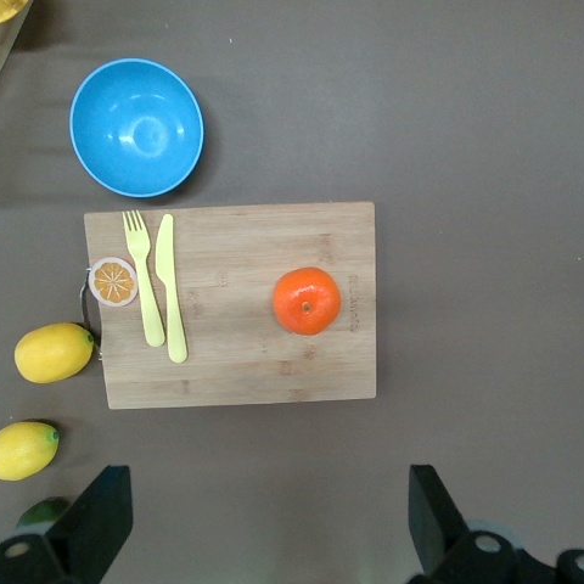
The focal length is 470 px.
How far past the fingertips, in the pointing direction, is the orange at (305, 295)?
Approximately 13.2in.
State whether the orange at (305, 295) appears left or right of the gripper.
Right!
